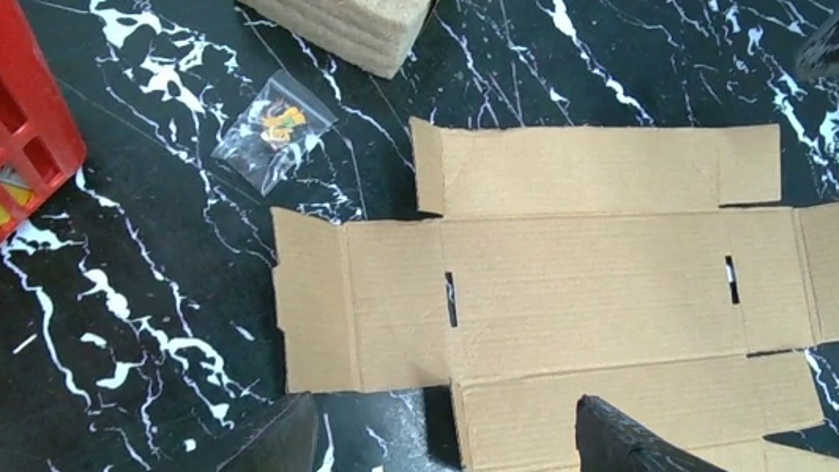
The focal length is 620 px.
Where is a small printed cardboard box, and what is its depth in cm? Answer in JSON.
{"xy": [625, 267], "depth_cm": 35.6}
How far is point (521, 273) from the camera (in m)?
0.34
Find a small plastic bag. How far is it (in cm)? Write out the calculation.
Pixel: (284, 122)
Edges: (245, 111), (305, 159)
Apparent size = sqrt((305 - 245)^2 + (159 - 111)^2) = 77 px
Actual size: about 3.9 cm
Distance from the camera = focal length * actual size / apparent size = 620 * 3.9 / 77 = 31.4 cm
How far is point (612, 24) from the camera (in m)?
0.38
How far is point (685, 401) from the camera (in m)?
0.35
